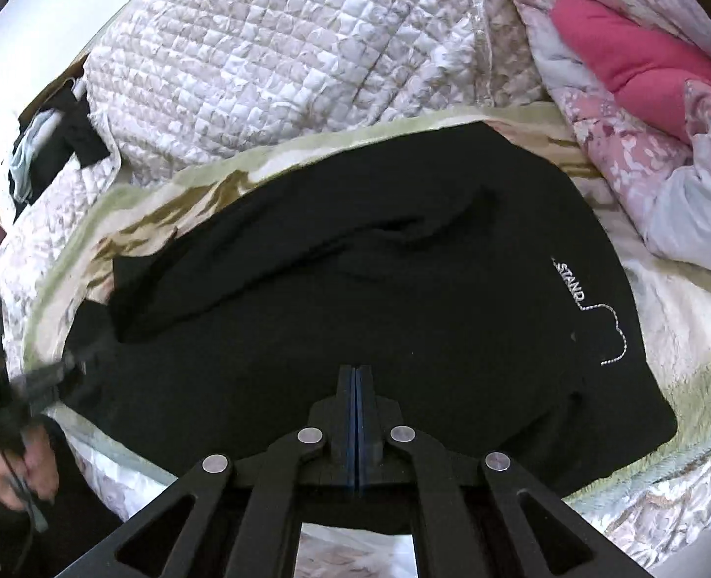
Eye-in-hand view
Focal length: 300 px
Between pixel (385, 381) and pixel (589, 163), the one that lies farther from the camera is pixel (589, 163).
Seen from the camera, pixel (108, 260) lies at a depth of 36.9 centimetres.
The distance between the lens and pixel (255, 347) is 20.1 centimetres.
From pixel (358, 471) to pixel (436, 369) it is 9.5 centimetres.
